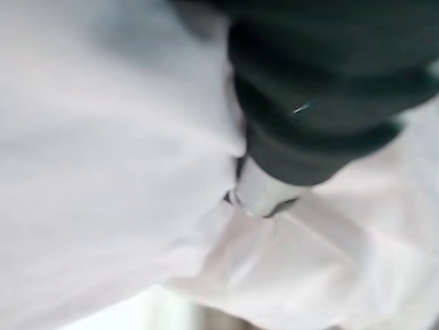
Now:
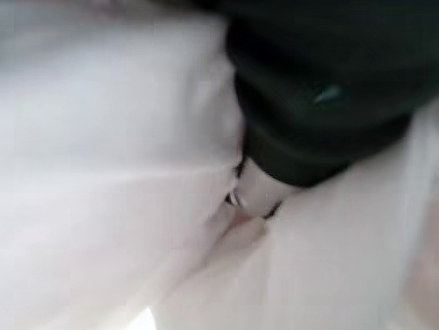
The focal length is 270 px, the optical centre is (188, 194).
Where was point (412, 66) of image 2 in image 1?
on the gripper
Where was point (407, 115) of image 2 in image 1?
moved
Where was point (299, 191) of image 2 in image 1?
moved
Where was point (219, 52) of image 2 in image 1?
moved
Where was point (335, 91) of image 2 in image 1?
moved
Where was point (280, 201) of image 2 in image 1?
moved
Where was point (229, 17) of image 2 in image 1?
on the gripper
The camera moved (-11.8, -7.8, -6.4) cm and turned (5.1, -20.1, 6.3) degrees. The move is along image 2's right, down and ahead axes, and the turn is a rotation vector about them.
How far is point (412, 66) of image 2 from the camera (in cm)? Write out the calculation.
Match in image 1: it moves with the camera, so can't triangulate
Estimated depth: about 5.0 cm
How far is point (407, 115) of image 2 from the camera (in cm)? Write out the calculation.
Match in image 1: it moved, so can't triangulate
Estimated depth: about 6.0 cm
